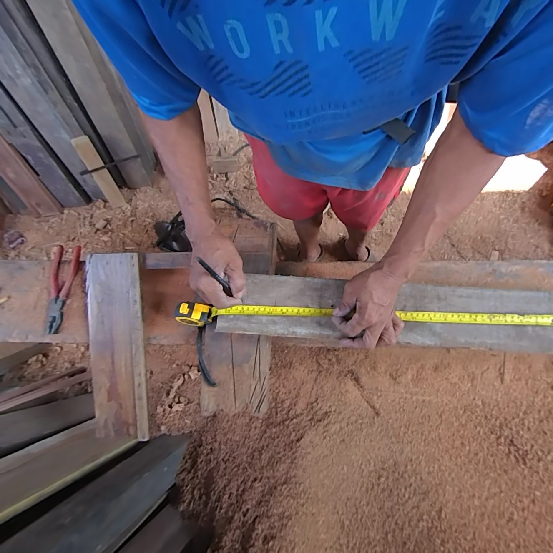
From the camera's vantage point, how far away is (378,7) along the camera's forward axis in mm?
207

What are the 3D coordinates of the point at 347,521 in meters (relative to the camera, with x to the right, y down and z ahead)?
(0.154, 0.532, 0.622)

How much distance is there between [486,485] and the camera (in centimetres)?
59.4

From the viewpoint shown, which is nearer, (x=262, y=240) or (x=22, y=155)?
(x=262, y=240)

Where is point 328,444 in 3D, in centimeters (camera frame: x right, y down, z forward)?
(12.8, 41.2, 69.9)

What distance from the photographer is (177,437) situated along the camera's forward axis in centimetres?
84.4

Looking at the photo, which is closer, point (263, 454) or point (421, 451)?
point (421, 451)

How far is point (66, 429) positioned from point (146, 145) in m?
1.114

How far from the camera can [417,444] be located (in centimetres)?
65.8

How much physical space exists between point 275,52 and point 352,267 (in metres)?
0.422

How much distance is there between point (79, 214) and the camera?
131.5 cm

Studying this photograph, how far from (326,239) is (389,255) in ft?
2.746

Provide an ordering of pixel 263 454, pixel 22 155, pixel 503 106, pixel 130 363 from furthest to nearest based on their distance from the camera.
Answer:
pixel 22 155 → pixel 263 454 → pixel 130 363 → pixel 503 106

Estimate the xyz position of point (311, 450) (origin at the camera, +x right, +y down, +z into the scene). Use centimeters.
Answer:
(8.5, 42.3, 69.6)

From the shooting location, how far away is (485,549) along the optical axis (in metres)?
0.528

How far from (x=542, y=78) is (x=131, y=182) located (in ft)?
4.732

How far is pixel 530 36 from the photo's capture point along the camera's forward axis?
0.216 m

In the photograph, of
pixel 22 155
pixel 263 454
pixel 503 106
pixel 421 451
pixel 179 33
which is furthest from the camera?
pixel 22 155

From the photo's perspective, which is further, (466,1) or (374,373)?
(374,373)

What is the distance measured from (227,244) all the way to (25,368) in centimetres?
105.3

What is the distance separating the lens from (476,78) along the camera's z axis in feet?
0.910

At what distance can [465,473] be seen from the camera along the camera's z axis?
0.608 meters

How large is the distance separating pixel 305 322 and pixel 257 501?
1.529 feet
